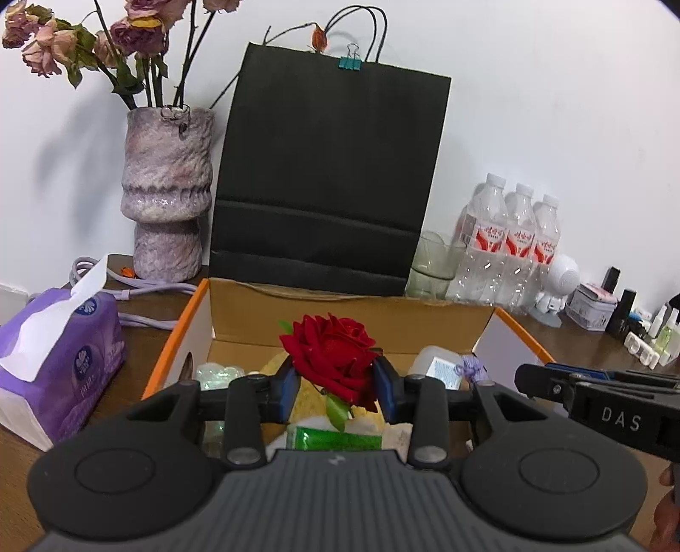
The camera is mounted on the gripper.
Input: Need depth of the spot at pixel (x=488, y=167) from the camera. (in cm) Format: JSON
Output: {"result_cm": 45.3}
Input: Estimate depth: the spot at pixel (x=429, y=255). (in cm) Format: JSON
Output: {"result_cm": 47.2}
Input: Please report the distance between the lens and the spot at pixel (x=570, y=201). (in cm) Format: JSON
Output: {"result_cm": 47.7}
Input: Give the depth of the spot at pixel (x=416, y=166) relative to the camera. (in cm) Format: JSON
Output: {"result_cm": 34.0}
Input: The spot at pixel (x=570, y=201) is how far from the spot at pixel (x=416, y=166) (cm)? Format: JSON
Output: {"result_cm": 38.2}
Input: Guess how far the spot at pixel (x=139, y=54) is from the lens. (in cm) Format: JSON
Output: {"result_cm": 21.7}
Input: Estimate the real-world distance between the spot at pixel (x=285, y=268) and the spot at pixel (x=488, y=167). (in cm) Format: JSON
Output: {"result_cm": 36.0}
